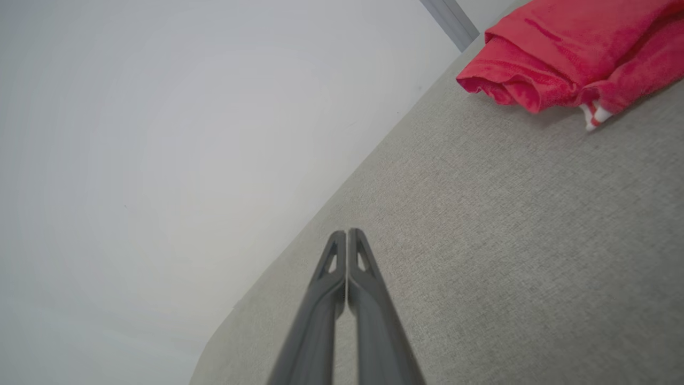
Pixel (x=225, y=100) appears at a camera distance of 508 mm.
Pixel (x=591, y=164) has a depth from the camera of 153 mm.
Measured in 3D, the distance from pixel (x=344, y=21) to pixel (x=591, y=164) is 460 mm.
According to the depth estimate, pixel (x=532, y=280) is 148 mm from the camera.
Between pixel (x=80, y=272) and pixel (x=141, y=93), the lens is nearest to pixel (x=141, y=93).
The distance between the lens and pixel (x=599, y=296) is 122 mm.
